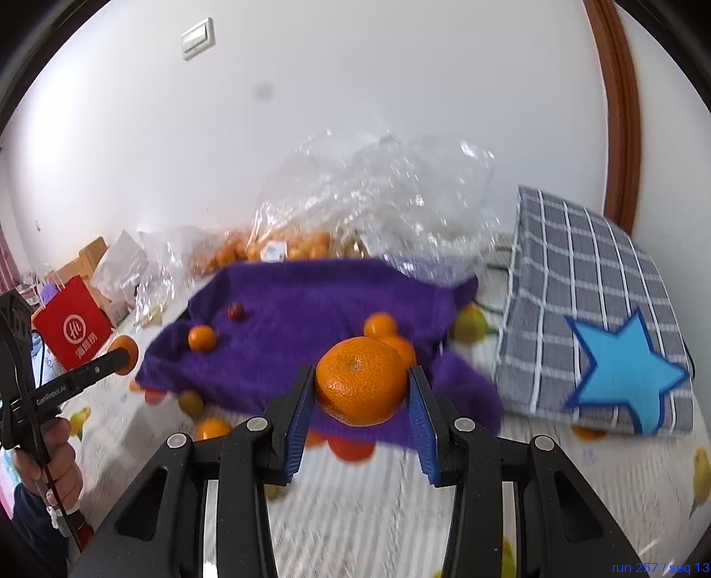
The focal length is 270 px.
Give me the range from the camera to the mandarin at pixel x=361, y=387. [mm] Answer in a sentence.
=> It's about 103 mm away.
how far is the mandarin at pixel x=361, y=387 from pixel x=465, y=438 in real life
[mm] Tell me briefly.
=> 46 mm or so.
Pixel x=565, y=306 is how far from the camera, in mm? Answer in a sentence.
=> Pixel x=565, y=306 sits about 230 mm away.
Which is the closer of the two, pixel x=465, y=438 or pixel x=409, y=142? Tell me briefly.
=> Closer: pixel x=465, y=438
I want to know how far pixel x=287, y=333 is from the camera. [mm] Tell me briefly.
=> Maybe 300 mm.
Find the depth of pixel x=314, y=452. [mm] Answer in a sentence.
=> I'd say 189 mm.
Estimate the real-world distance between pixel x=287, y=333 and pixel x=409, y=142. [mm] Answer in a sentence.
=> It's about 365 mm.
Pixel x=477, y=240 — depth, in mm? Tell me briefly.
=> Looks like 292 mm.
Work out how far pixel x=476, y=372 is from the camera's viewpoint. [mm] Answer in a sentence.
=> Its depth is about 189 mm.
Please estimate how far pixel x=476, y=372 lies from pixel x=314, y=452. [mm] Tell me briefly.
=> Roughly 139 mm.
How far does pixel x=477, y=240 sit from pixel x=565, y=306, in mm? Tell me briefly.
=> Looks like 127 mm.
